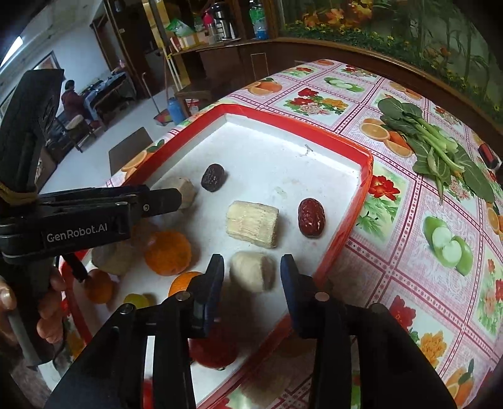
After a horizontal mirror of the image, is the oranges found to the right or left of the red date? right
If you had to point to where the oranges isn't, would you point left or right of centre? right
